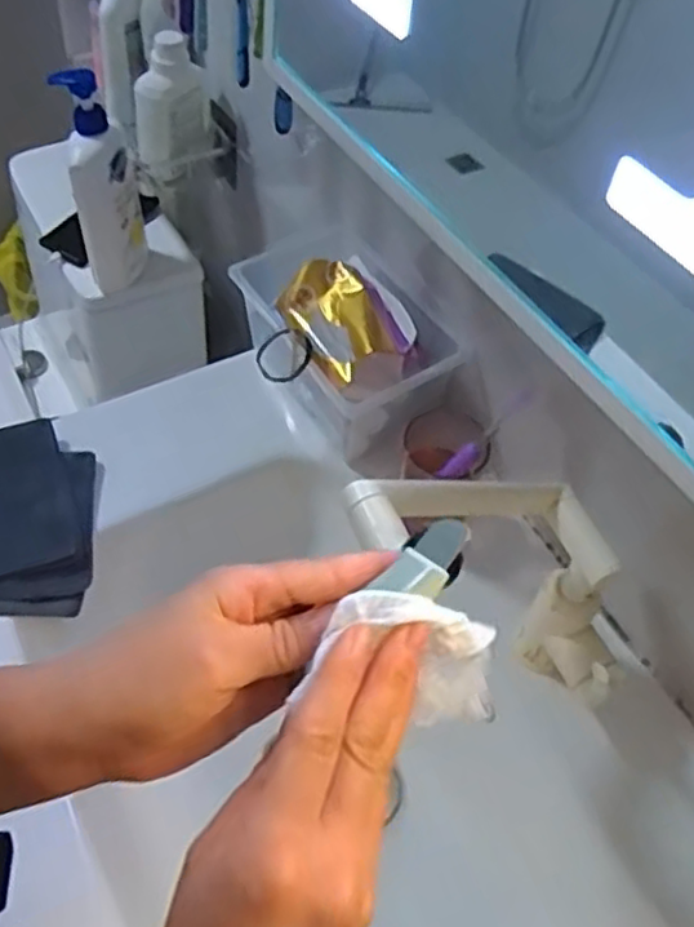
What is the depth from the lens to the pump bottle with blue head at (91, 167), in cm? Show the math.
Edges: (78, 67), (124, 290)
Real size parallel to the image plane ~ 26.8 cm
Apparent size = sqrt((124 - 78)**2 + (290 - 67)**2) = 228 px
Focal length ~ 830 px
Distance from the camera = focal length * real size / apparent size = 830 * 26.8 / 228 = 97.6 cm
